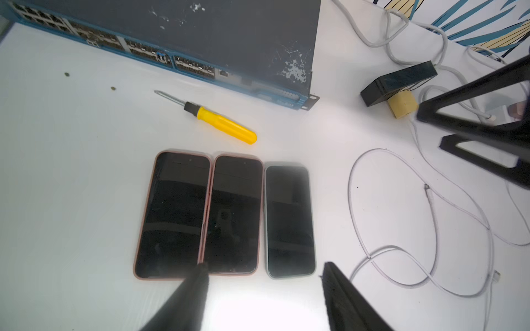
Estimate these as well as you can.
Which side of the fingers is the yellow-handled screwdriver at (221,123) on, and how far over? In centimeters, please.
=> 6.3 to the left
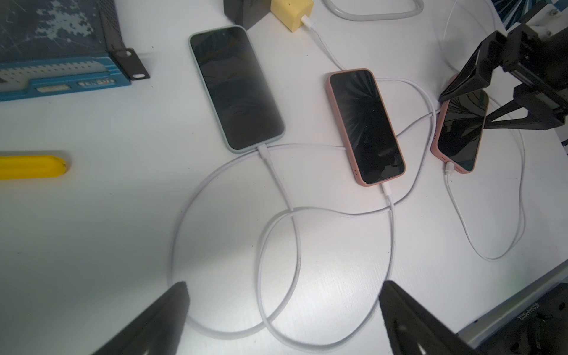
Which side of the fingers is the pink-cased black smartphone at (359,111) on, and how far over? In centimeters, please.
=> 10.3 to the right
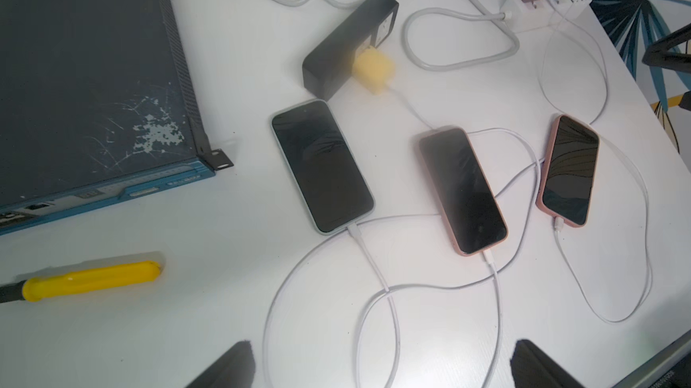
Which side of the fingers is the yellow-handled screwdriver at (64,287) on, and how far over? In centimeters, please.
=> 27.1 to the left
